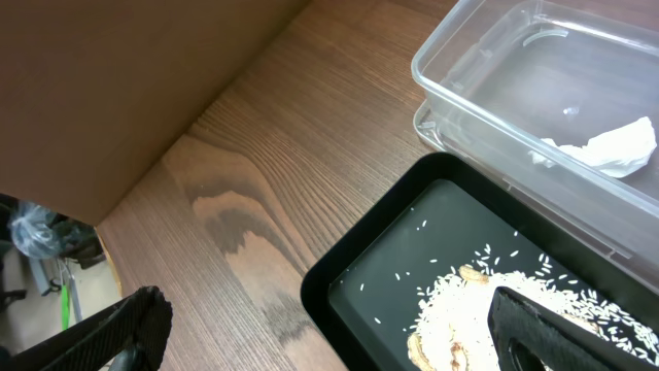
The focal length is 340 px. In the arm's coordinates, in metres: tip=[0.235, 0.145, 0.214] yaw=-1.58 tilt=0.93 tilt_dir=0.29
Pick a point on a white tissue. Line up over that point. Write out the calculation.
White tissue: pixel (616, 153)
Where the gripper would land: (424, 325)
Gap right in the image ≈ 0.159 m
Gap up in the image ≈ 0.117 m
Image right, in the arm's axes = (cos(yaw), sin(yaw)) = (cos(-1.58), sin(-1.58)) = (-0.009, -1.000)
Image up, in the arm's axes = (-sin(yaw), cos(yaw)) = (1.000, -0.009)
Move = gap right × image right + gap up × image up = 0.159 × (-0.009, -1.000) + 0.117 × (1.000, -0.009) = (0.116, -0.160) m
Target = tip + move = (0.235, 0.145) + (0.116, -0.160) = (0.351, -0.015) m
Distance to move = √(0.116² + (-0.160)²) = 0.198 m
Lined up before moving (within 0.02 m)? 0.198 ≥ 0.02, so no
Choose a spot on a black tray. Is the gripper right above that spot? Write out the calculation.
Black tray: pixel (443, 194)
Where the gripper would land: (424, 325)
Gap right in the image ≈ 0.030 m
Gap up in the image ≈ 0.116 m
Image right, in the arm's axes = (cos(yaw), sin(yaw)) = (cos(-1.58), sin(-1.58)) = (-0.009, -1.000)
Image up, in the arm's axes = (-sin(yaw), cos(yaw)) = (1.000, -0.009)
Move = gap right × image right + gap up × image up = 0.030 × (-0.009, -1.000) + 0.116 × (1.000, -0.009) = (0.116, -0.031) m
Target = tip + move = (0.235, 0.145) + (0.116, -0.031) = (0.351, 0.114) m
Distance to move = √(0.116² + (-0.031)²) = 0.120 m
Lined up (within 0.02 m)? 0.120 ≥ 0.02, so no
